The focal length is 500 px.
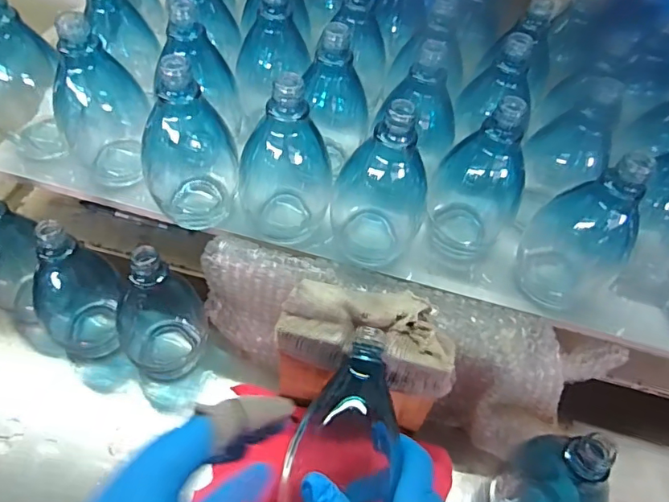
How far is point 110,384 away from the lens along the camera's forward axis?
47.9 cm

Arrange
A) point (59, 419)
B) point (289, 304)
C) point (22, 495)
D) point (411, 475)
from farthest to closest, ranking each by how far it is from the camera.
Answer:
1. point (59, 419)
2. point (22, 495)
3. point (289, 304)
4. point (411, 475)

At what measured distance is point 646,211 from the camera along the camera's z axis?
15.21 inches

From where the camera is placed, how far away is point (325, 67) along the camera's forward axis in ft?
1.276

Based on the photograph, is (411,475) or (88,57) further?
(88,57)

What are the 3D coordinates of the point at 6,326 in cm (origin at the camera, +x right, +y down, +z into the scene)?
(-32.8, 7.5, 50.8)

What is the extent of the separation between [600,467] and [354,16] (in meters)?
0.405

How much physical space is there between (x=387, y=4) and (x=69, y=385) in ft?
1.583

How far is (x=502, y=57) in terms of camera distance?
403mm

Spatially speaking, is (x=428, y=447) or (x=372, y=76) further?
(x=372, y=76)

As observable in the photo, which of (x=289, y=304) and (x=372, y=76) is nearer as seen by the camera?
(x=289, y=304)

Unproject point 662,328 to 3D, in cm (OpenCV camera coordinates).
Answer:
(28.8, 6.8, 43.1)

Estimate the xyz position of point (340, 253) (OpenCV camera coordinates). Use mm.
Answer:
(6, 2, 427)

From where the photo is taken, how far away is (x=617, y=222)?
340mm

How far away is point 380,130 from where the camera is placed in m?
0.335

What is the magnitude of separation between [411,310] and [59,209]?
0.383m

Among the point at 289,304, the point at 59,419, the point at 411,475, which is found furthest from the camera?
the point at 59,419

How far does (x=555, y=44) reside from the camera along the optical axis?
50.2 centimetres

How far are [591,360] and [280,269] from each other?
268 millimetres

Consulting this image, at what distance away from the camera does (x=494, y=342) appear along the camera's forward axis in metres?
0.377

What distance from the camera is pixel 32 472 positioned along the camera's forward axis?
0.411 metres

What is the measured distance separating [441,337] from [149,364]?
28.3 cm

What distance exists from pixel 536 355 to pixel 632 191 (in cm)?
14.1
